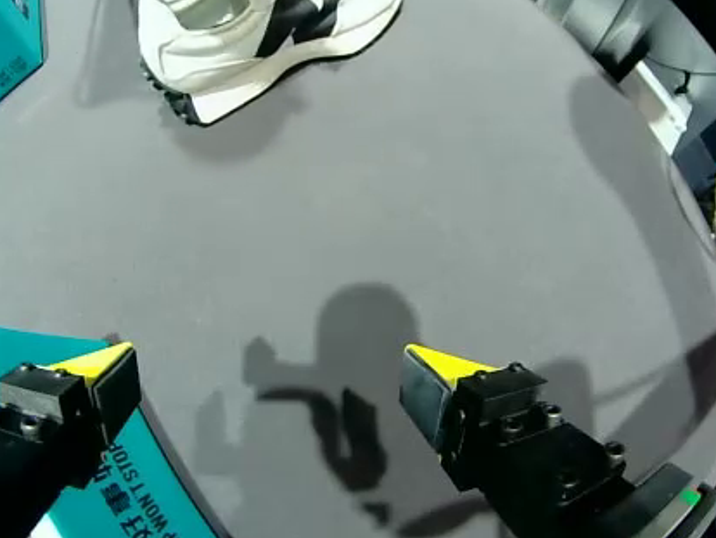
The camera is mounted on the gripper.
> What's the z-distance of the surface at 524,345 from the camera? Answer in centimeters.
Approximately 26.9 centimeters.
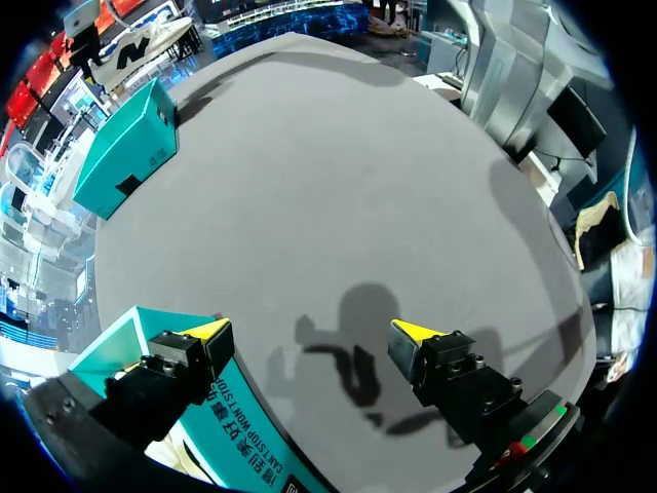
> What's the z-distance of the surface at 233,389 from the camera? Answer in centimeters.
Approximately 19.5 centimeters.
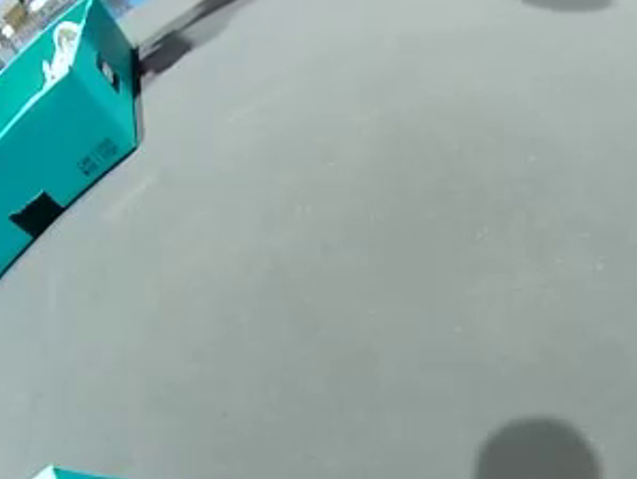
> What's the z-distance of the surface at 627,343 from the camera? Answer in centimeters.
Approximately 22.1 centimeters.
